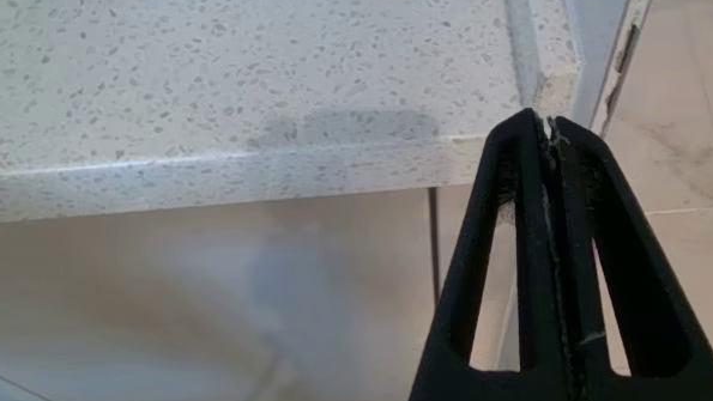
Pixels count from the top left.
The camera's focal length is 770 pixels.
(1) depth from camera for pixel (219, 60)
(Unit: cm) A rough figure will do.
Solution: 32 cm, roughly.
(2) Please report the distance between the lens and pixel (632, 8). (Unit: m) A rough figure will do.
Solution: 0.22 m or so.
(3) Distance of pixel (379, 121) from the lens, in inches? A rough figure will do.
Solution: It's 12 in away.
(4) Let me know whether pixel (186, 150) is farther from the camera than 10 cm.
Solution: Yep.
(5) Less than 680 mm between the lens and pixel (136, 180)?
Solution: Yep.
